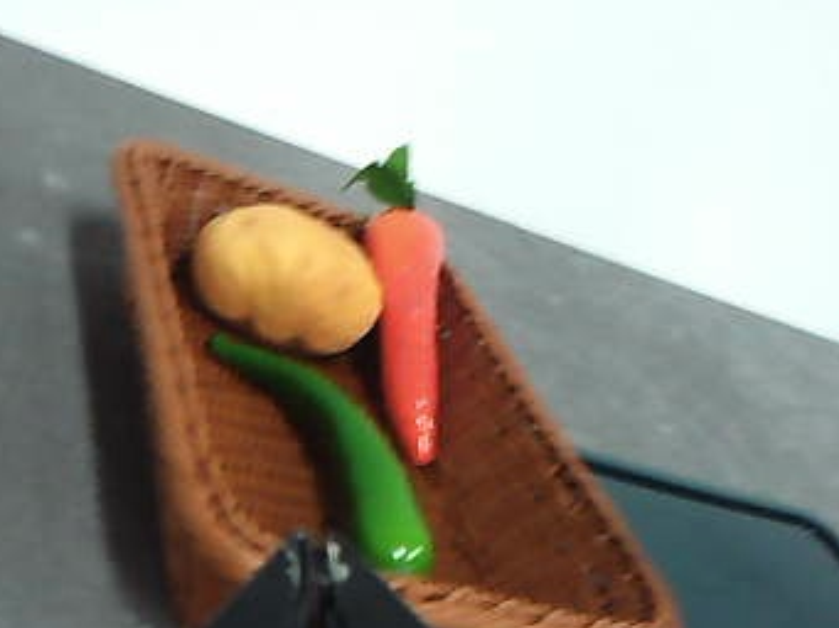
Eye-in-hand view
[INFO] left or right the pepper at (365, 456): Right
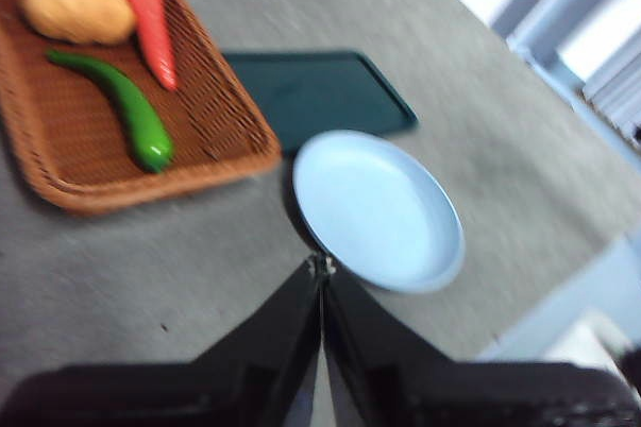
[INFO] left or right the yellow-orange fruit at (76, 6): Left
